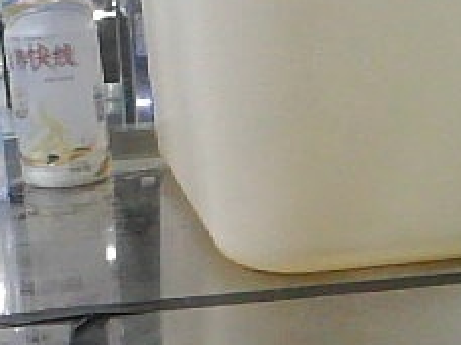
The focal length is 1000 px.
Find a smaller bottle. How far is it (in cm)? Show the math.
Pixel: (53, 67)
Endpoints: (5, 49), (96, 38)
Size in the image = sqrt((96 - 5)^2 + (49 - 38)^2) = 92 px
Real size ≈ 6.2 cm
Distance from the camera = focal length * real size / size in the image = 1000 * 6.2 / 92 = 67.4 cm
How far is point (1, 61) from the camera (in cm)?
67.7
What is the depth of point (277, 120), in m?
0.465
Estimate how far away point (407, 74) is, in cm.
45.4
